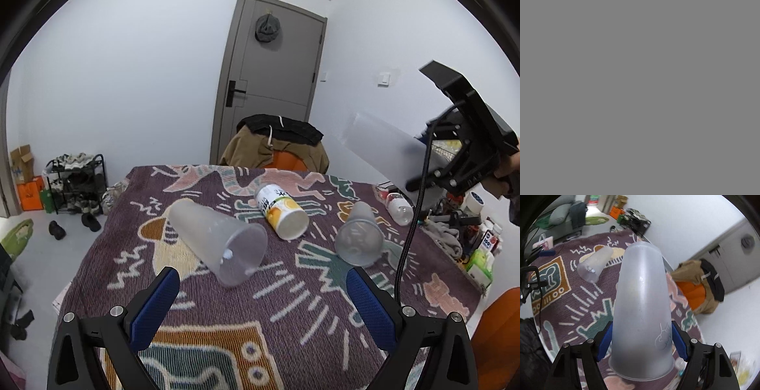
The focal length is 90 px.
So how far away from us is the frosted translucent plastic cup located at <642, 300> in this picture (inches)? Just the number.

3

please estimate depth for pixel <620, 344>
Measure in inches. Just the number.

3

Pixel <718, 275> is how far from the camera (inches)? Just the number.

28

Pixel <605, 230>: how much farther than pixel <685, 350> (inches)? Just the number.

52

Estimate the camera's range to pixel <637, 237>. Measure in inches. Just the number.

17

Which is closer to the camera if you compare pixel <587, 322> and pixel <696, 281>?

pixel <587, 322>

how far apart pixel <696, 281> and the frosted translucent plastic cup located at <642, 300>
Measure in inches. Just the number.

38

